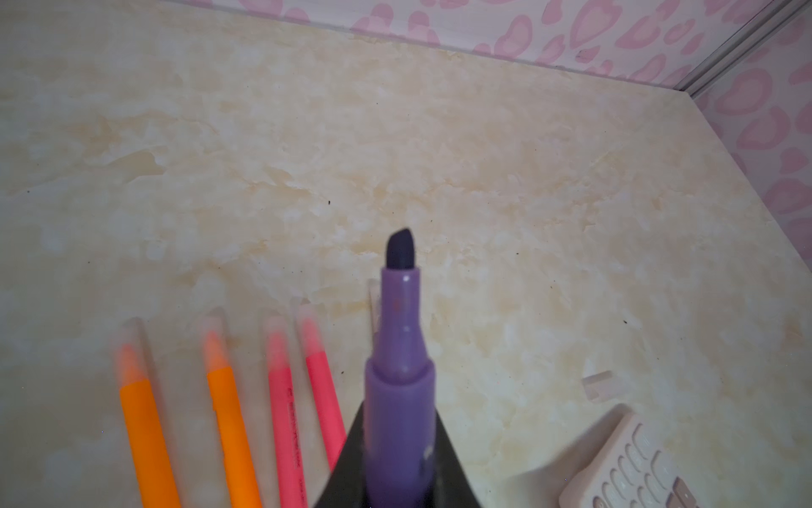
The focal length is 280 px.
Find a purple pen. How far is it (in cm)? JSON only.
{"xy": [399, 424], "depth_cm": 5.9}
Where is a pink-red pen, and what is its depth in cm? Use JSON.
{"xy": [334, 434], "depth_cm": 19.2}
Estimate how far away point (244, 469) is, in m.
0.17
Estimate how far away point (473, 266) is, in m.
0.28
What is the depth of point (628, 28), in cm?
46.7
